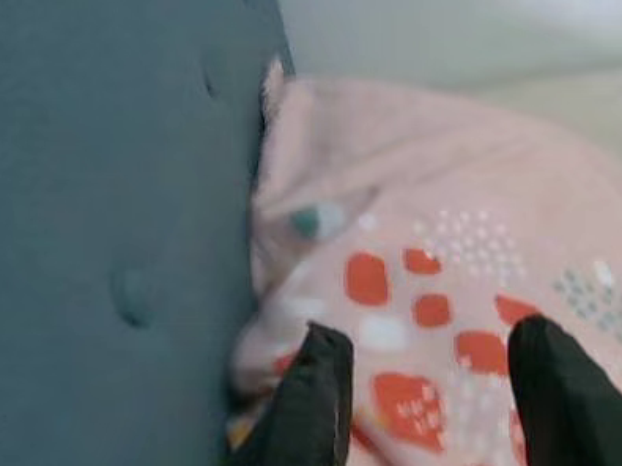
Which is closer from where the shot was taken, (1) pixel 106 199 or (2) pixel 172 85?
(1) pixel 106 199

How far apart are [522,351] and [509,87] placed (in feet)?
2.893

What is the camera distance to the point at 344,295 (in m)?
0.328

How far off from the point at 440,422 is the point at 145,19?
0.750 feet

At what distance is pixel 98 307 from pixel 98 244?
0.88 inches

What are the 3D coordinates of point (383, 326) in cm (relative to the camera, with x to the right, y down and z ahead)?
(3.6, 4.6, 30.8)

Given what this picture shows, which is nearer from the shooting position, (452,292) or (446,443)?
(446,443)

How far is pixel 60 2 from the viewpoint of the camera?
0.765 ft

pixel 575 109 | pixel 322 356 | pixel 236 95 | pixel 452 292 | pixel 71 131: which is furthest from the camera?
pixel 575 109

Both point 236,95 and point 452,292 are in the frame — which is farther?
point 236,95

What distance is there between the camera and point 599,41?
89.5cm

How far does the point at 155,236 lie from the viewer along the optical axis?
0.279 meters

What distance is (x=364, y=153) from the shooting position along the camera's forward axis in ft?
1.540

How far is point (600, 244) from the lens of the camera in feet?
1.296

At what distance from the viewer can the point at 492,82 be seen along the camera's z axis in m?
0.928

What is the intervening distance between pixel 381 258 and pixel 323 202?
0.081 m

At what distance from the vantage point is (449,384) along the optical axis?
274 millimetres

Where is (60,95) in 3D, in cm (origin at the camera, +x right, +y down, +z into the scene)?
(-8.1, -4.4, 22.1)

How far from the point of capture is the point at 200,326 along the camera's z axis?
31.3 cm

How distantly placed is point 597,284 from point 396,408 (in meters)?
0.175

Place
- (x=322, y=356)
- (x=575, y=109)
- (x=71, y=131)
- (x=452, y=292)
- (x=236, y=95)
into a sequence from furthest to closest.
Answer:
(x=575, y=109) → (x=236, y=95) → (x=452, y=292) → (x=71, y=131) → (x=322, y=356)

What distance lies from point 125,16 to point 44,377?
0.173 metres

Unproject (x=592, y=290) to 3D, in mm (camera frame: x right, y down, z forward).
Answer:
(163, 33, 358)
